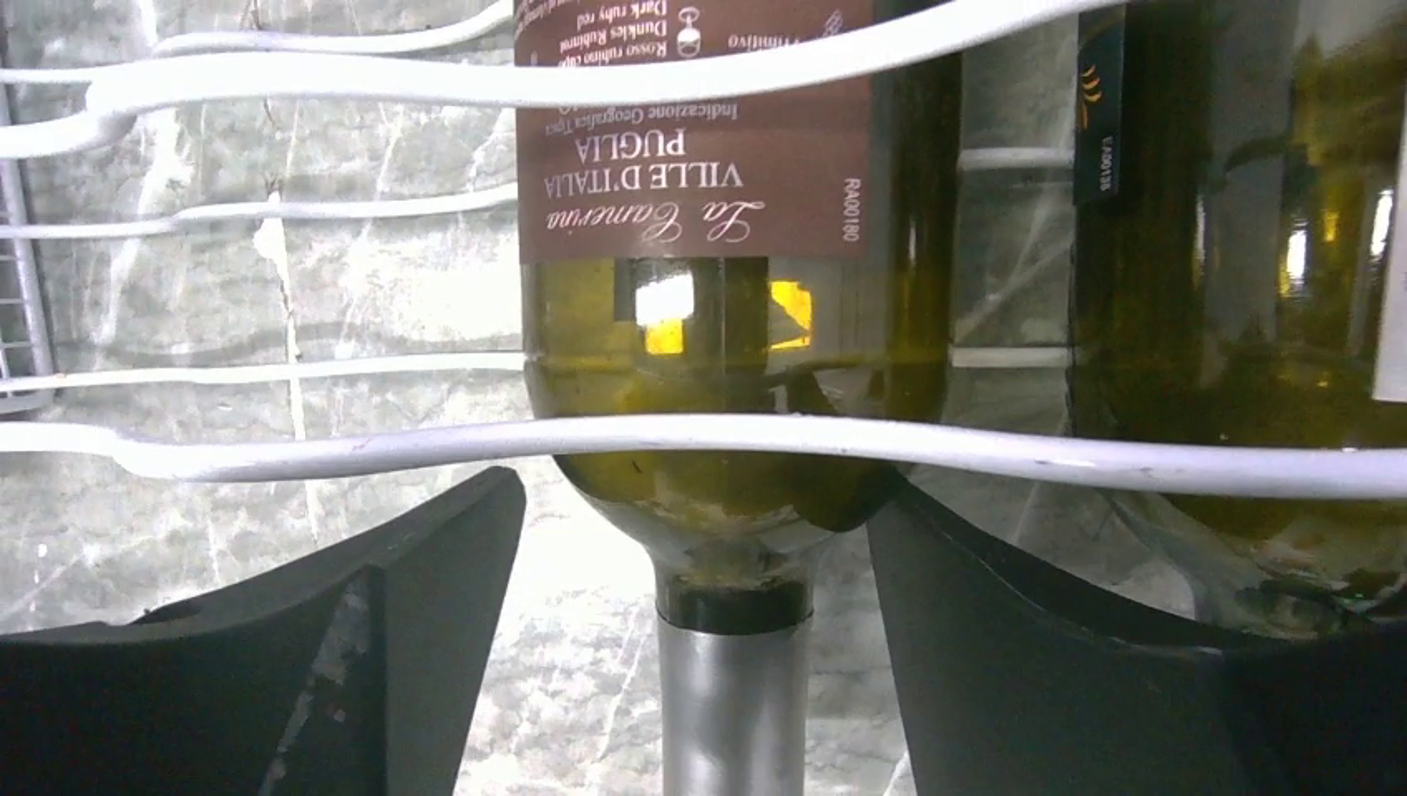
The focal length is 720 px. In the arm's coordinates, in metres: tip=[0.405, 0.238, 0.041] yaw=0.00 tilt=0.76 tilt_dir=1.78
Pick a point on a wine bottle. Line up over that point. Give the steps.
Wine bottle: pixel (1238, 294)
Where the gripper would land: (688, 485)
Gap right in the picture ≈ 0.084 m
Gap up in the picture ≈ 0.039 m
Picture right, in the arm's axes = (cos(yaw), sin(yaw)) = (cos(0.00), sin(0.00)) = (1.000, 0.000)
Picture up, in the arm's axes = (-sin(yaw), cos(yaw)) = (0.000, 1.000)
Move = gap right × picture right + gap up × picture up = 0.084 × (1.000, 0.000) + 0.039 × (0.000, 1.000) = (0.084, 0.039) m
New position = tip + move = (0.405, 0.238) + (0.084, 0.039) = (0.489, 0.277) m
Distance to move = √(0.084² + 0.039²) = 0.093 m
Already lined up (within 0.02 m)? 0.093 ≥ 0.02, so no
